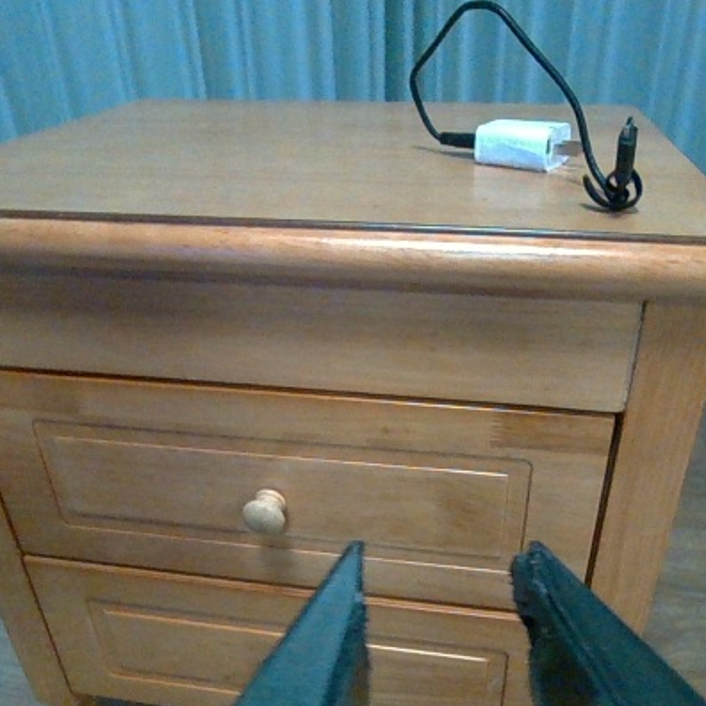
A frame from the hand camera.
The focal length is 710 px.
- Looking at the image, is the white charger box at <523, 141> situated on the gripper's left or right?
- right
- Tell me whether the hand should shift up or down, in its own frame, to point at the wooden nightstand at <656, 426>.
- down
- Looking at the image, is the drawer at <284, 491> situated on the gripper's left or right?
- left
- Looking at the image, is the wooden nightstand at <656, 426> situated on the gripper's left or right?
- right
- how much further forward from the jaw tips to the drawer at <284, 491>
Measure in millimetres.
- about 254 mm
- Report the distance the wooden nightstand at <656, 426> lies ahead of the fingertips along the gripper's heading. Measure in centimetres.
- about 22.1 cm
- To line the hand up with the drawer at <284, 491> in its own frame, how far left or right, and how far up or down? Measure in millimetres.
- 60 mm to the left / 183 mm down
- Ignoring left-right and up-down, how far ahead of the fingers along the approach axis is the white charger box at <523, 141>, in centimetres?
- about 34.7 cm
